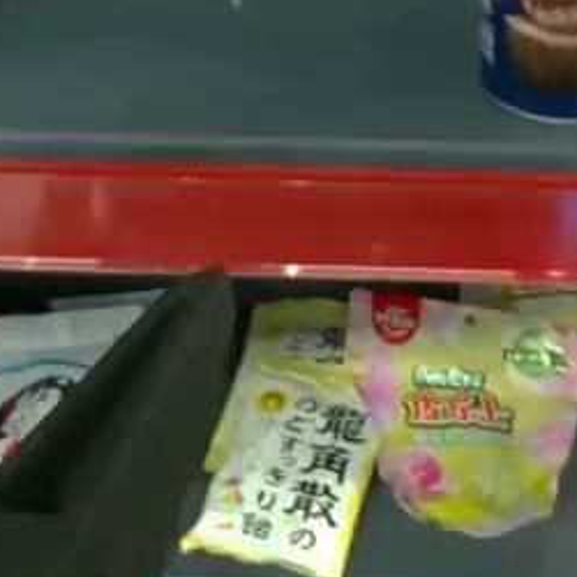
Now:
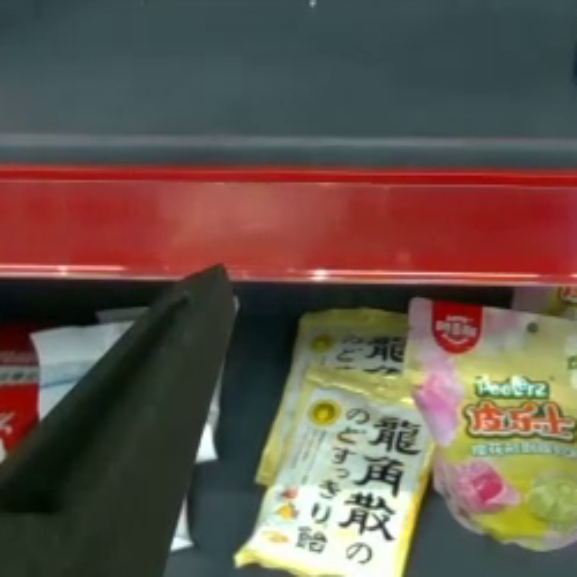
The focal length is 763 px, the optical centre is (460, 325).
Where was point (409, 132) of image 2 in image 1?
[315, 132]
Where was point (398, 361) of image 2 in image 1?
[343, 351]
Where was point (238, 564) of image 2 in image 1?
[184, 550]
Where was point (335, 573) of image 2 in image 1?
[279, 558]
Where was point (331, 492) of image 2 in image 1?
[276, 479]
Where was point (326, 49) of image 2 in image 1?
[245, 48]
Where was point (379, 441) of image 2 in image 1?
[326, 430]
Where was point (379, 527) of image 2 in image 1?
[323, 513]
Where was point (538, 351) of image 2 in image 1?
[475, 343]
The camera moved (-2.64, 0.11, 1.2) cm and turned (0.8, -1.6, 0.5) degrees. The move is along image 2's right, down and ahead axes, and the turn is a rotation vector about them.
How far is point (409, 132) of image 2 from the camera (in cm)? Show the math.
In image 1: (315, 132)
Lens distortion: small
With the camera's turn undone = (315, 132) rotated by (-0.8, 1.6, -0.5) degrees = (336, 145)
Shift in x = 336 - 409 = -73 px
Pixels from centre = 336 - 460 = -124 px
Depth = (focal length * move right - pixels from centre * move ahead) / shift = (763 * (-2.64) - (-124) * 1.2) / (-73) = (-2014.32 - (-148.8)) / (-73) = -1865.52 / (-73) = 25.6 cm
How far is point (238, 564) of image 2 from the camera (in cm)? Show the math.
In image 1: (184, 550)
Lens distortion: small
With the camera's turn undone = (184, 550) rotated by (-0.8, 1.6, -0.5) degrees = (209, 562)
Shift in x = 209 - 238 = -29 px
Pixels from centre = 209 - 460 = -251 px
Depth = (focal length * move right - pixels from centre * move ahead) / shift = (763 * (-2.64) - (-251) * 1.2) / (-29) = (-2014.32 - (-301.2)) / (-29) = -1713.12 / (-29) = 59.1 cm
